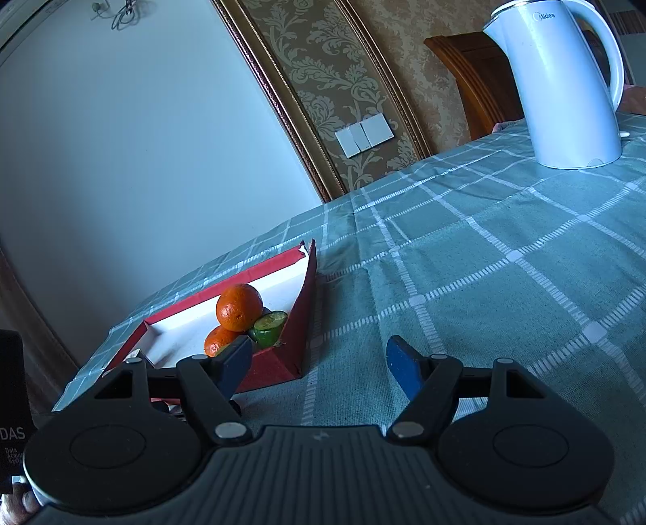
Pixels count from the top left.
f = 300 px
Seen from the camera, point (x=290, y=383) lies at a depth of 21.9 centimeters.
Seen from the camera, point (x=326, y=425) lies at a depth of 16.7 centimeters.
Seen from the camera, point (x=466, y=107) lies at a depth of 89.5 centimeters.
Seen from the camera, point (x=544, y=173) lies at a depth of 30.3 centimeters.
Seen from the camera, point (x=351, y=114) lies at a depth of 85.1 centimeters.
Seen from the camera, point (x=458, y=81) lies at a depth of 84.5 centimeters.
